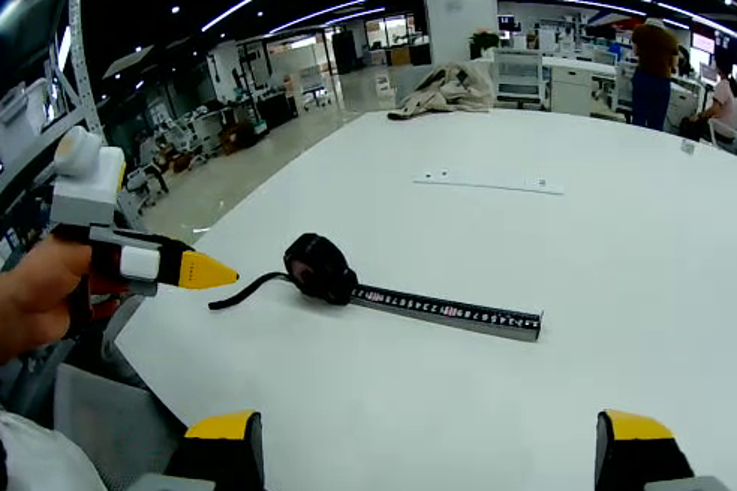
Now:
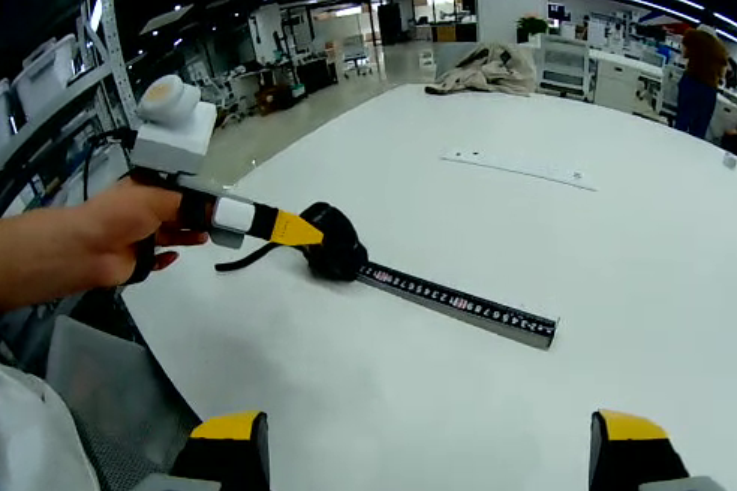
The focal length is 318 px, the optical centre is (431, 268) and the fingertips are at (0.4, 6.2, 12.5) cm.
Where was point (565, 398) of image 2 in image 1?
[559, 390]
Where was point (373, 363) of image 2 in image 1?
[370, 377]
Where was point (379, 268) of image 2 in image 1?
[370, 289]
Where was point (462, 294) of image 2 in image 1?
[451, 303]
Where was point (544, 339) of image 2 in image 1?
[531, 333]
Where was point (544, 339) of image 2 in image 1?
[531, 333]
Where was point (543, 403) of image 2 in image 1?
[538, 393]
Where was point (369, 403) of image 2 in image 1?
[366, 414]
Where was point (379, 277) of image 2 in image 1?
[371, 298]
